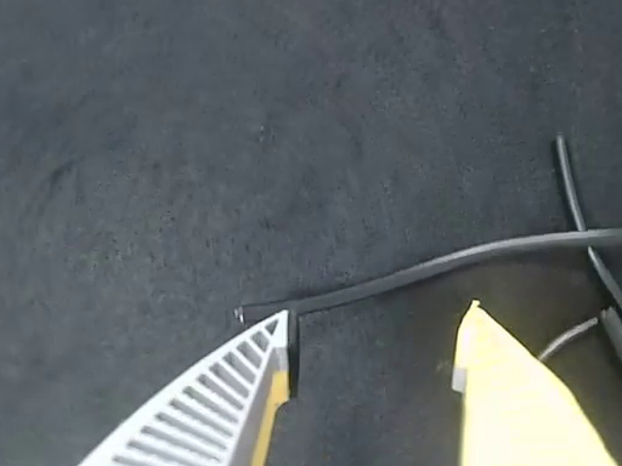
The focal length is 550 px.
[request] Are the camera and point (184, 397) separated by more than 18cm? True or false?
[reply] false
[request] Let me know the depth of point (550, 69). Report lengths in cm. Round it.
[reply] 16cm
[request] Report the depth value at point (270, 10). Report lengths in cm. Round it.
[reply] 17cm
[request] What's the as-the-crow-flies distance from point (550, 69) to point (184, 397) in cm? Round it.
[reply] 14cm
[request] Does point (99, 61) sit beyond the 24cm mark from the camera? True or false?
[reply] false
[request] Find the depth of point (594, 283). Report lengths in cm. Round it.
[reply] 16cm
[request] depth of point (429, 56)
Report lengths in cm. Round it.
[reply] 17cm
